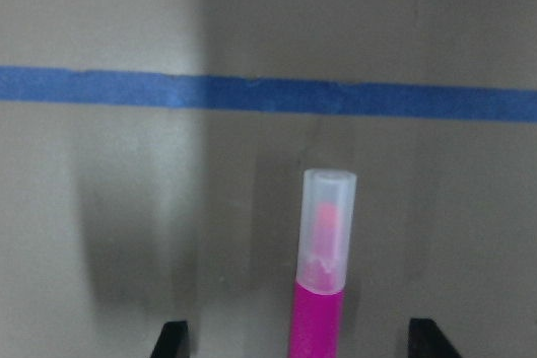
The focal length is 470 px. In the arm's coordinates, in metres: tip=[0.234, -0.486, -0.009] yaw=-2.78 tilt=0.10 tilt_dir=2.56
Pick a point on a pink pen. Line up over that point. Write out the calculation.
Pink pen: at (329, 189)
Going straight down, the gripper lands at: (297, 339)
Offset right in the image ~ 0.009 m
Offset up in the image ~ 0.053 m
Image right, in the arm's axes = (cos(yaw), sin(yaw)) = (cos(-2.78), sin(-2.78)) = (-0.935, -0.354)
Image up, in the arm's axes = (-sin(yaw), cos(yaw)) = (0.354, -0.935)
Move = offset right * image right + offset up * image up = 0.009 * (-0.935, -0.354) + 0.053 * (0.354, -0.935) = (0.010, -0.053) m
New position = tip + move = (0.234, -0.486) + (0.010, -0.053) = (0.244, -0.539) m
Distance to move = sqrt(0.010**2 + (-0.053)**2) = 0.054 m
Lined up before the move (within 0.02 m)? 0.054 >= 0.02, so no
